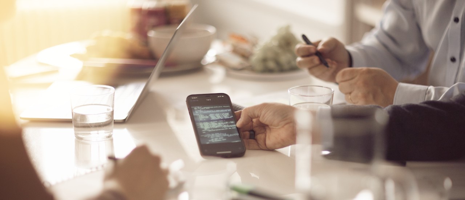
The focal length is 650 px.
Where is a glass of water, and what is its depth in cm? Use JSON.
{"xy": [93, 112], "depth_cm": 114.2}
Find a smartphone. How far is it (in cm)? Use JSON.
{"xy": [215, 125], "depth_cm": 109.8}
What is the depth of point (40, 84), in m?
1.439
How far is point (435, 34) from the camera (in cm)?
137.6
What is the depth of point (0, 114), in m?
0.929
